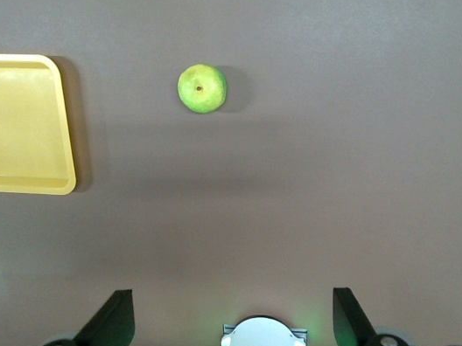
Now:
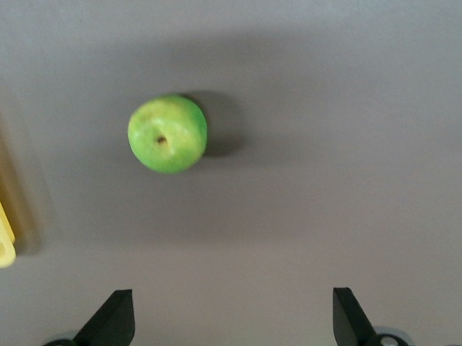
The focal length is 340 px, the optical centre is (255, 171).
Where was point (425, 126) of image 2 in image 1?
[367, 92]
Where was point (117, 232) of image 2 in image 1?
[153, 171]
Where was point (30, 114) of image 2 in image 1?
[105, 78]
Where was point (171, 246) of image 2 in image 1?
[192, 183]
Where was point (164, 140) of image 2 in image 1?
[201, 88]
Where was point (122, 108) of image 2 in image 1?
[170, 76]
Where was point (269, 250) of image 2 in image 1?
[263, 185]
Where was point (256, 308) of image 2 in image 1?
[251, 238]
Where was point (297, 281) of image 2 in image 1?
[283, 213]
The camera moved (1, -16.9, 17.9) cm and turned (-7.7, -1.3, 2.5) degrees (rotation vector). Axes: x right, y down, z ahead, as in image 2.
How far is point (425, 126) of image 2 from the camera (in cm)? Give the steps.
In image 1: (367, 92)
Lens distortion: small
With the camera's turn undone = (367, 92) rotated by (7.7, 1.3, -2.5) degrees = (376, 36)
Shift in y = 36 - 126 = -90 px
Pixels from centre = 36 - 171 = -135 px
Depth = (focal length * move down - pixels from centre * move ahead) / shift = (340 * (-16.9) - (-135) * 17.9) / (-90) = (-5746 - (-2416.5)) / (-90) = -3329.5 / (-90) = 37.0 cm
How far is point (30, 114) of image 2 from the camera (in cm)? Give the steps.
In image 1: (105, 78)
Lens distortion: small
With the camera's turn undone = (105, 78) rotated by (7.7, 1.3, -2.5) degrees = (102, 35)
Shift in y = 35 - 114 = -79 px
Pixels from centre = 35 - 171 = -136 px
Depth = (focal length * move down - pixels from centre * move ahead) / shift = (340 * (-16.9) - (-136) * 17.9) / (-79) = (-5746 - (-2434.4)) / (-79) = -3311.6 / (-79) = 41.9 cm
